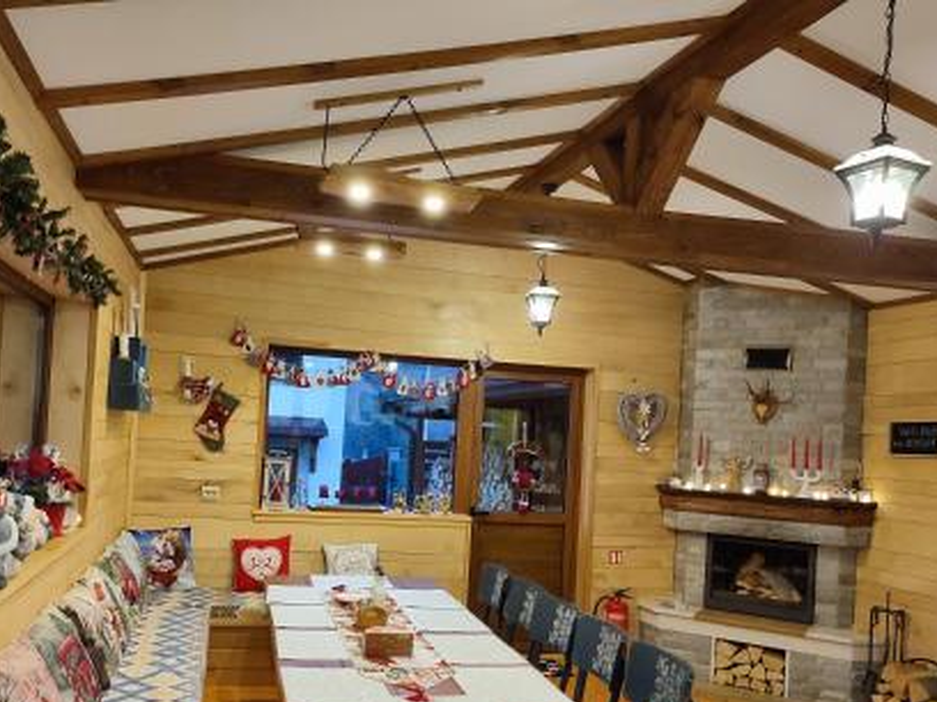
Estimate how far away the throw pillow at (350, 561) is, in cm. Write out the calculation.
Opposite edges: (323, 559), (378, 559)
Real size ≈ 36.7 cm
Apparent size = 378 − 323 = 55 px
Focal length ≈ 810 px
Distance from the camera = focal length × real size / apparent size = 810 × 36.7 / 55 = 540.5 cm
